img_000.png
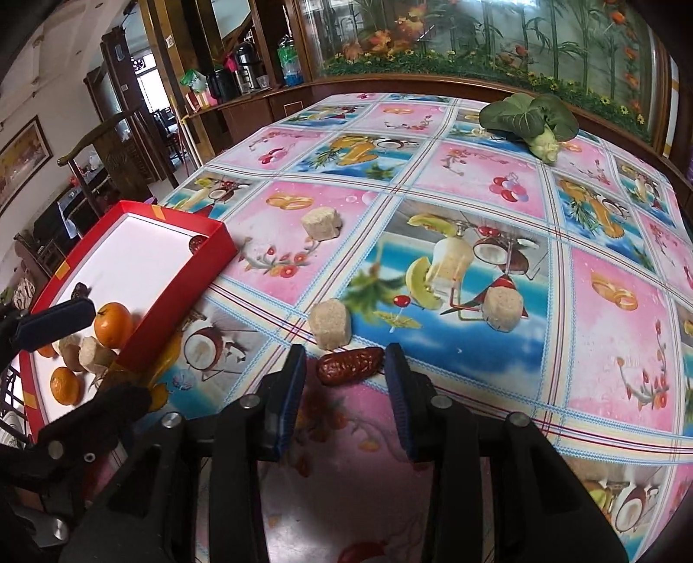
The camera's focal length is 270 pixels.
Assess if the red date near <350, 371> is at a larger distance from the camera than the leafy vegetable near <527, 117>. no
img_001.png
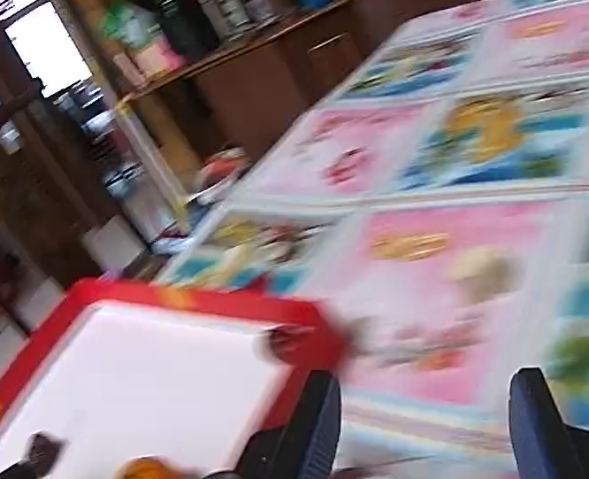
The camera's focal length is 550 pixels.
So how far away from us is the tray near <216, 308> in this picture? 308 mm, roughly.
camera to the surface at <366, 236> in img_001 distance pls The surface at <366, 236> in img_001 sits about 329 mm away.
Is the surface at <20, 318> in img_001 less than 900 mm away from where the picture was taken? no
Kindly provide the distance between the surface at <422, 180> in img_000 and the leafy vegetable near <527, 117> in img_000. About 194 mm, straight-line.
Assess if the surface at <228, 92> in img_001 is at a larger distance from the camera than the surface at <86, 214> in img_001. no
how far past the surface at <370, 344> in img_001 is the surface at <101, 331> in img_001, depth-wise My estimate is 138 mm.
